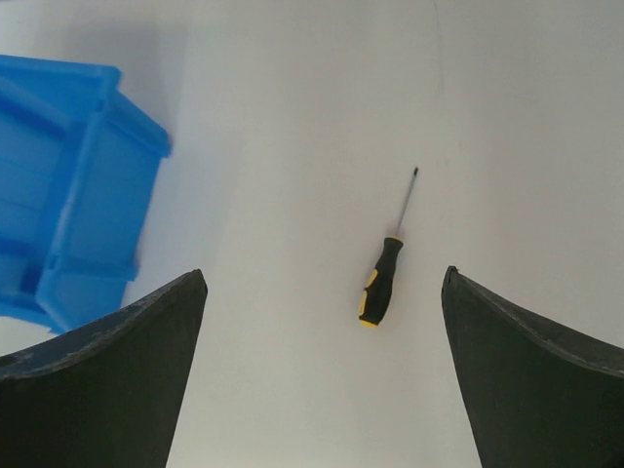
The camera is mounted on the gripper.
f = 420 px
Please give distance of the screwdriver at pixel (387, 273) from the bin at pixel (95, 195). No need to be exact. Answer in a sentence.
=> The actual distance between the screwdriver at pixel (387, 273) and the bin at pixel (95, 195) is close to 11 inches.
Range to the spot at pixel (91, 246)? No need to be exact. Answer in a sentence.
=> The distance between the lens and the spot at pixel (91, 246) is 15 inches.
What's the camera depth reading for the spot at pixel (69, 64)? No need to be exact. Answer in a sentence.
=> The depth at the spot at pixel (69, 64) is 15 inches.
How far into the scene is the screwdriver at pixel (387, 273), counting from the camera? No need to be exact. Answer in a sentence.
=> From the viewpoint of this photo, the screwdriver at pixel (387, 273) is 15 inches away.
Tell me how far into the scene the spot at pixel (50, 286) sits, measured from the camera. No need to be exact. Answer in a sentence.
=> The spot at pixel (50, 286) is at a depth of 13 inches.
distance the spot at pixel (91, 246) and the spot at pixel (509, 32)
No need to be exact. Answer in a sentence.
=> The straight-line distance between the spot at pixel (91, 246) and the spot at pixel (509, 32) is 18 inches.
